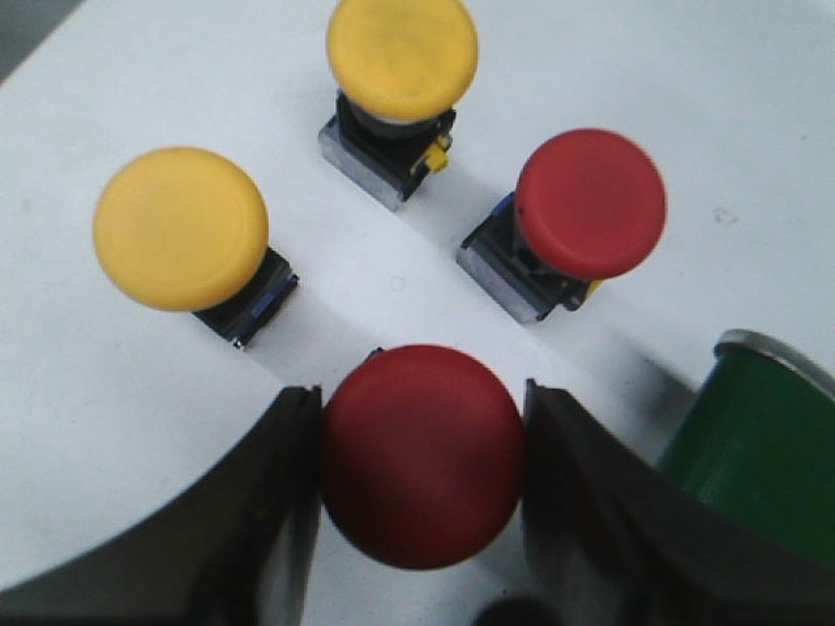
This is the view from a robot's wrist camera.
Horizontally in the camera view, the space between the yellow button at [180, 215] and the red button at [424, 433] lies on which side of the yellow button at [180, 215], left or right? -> Right
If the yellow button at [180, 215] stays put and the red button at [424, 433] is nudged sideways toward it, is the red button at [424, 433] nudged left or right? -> Left
